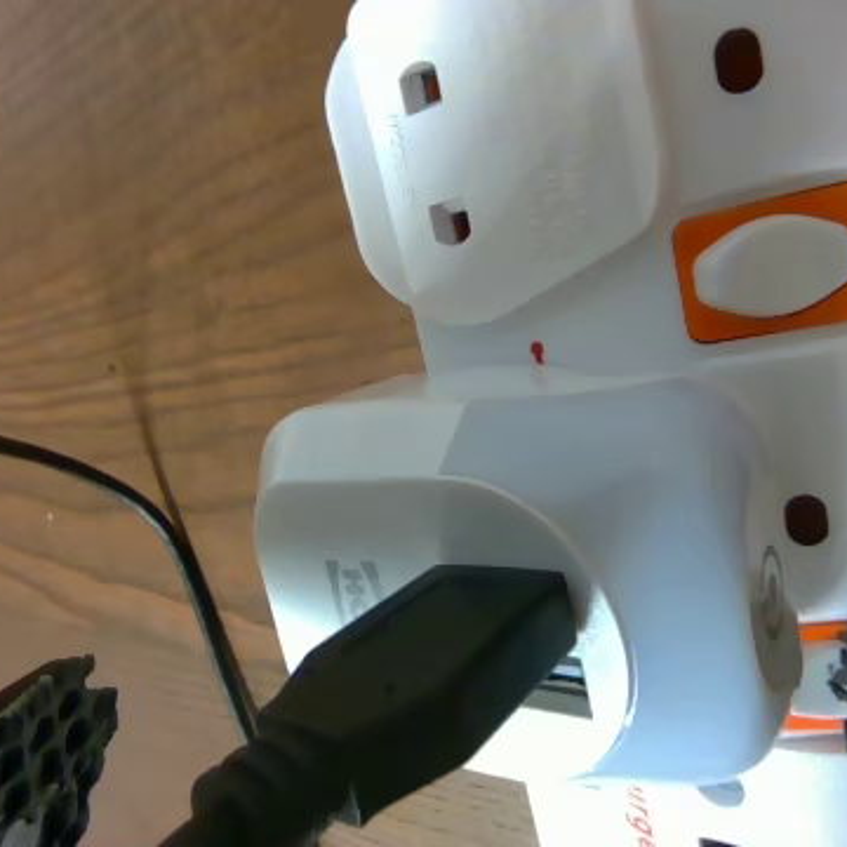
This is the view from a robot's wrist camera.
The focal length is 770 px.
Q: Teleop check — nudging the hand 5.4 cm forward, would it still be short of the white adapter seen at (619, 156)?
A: no
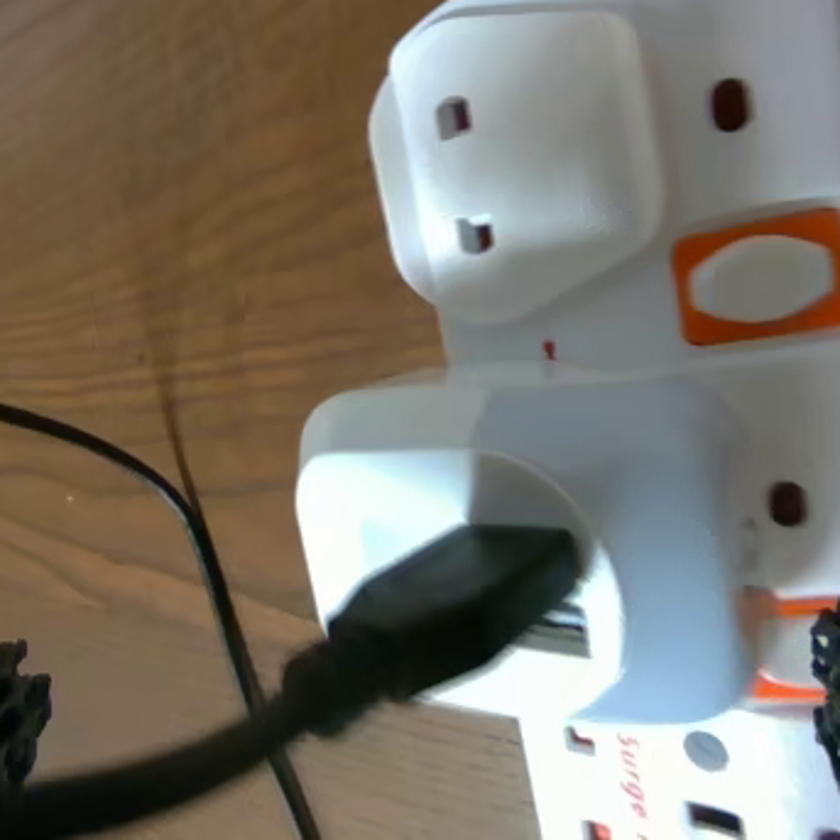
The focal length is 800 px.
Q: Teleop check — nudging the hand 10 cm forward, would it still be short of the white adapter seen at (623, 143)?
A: no
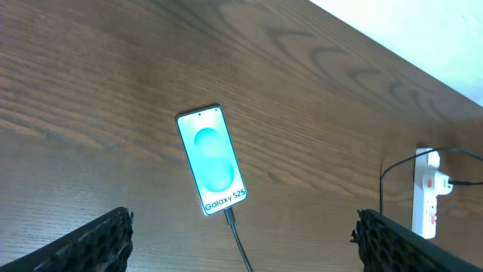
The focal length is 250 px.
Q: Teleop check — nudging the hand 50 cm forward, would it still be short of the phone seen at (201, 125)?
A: no
